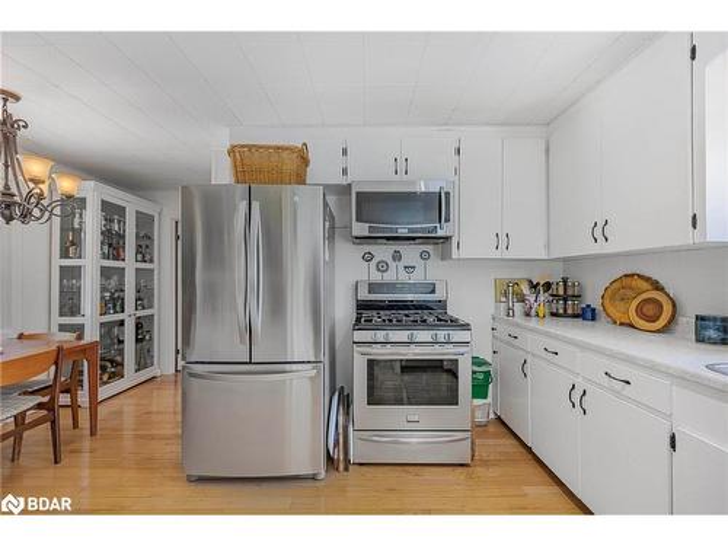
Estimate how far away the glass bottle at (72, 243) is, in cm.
387.5
